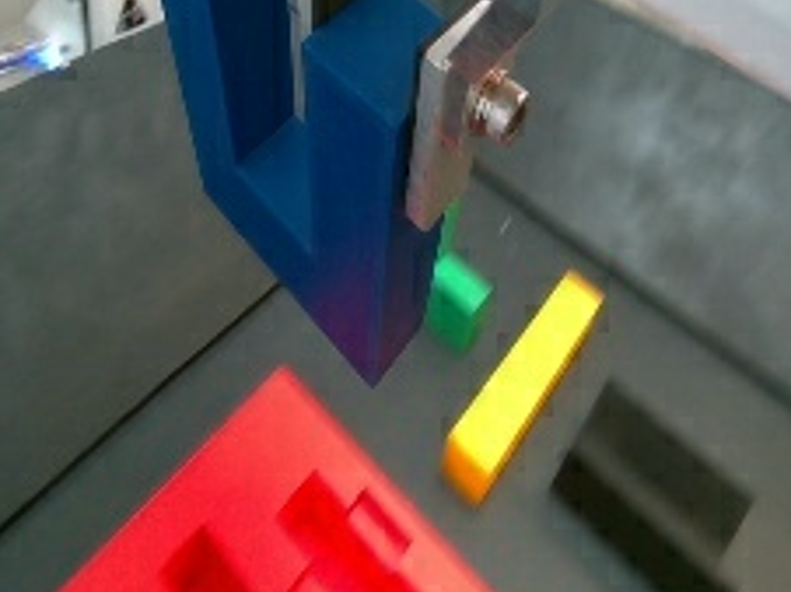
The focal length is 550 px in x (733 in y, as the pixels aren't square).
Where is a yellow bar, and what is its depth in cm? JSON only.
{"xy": [488, 432], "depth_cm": 42.2}
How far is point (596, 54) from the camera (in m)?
0.62
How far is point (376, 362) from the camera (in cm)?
19.0
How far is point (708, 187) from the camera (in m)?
0.56
